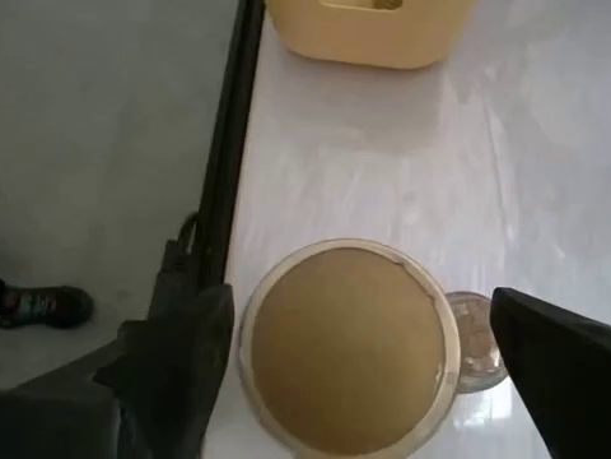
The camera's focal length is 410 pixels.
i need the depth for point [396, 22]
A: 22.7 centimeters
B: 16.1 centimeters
A
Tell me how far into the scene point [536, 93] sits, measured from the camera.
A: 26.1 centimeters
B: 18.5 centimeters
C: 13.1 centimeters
A
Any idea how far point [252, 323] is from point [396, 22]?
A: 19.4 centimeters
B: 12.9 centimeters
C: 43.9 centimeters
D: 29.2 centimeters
A
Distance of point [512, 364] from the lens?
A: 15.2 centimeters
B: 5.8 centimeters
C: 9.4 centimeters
C
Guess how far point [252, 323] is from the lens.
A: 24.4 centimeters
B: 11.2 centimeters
B
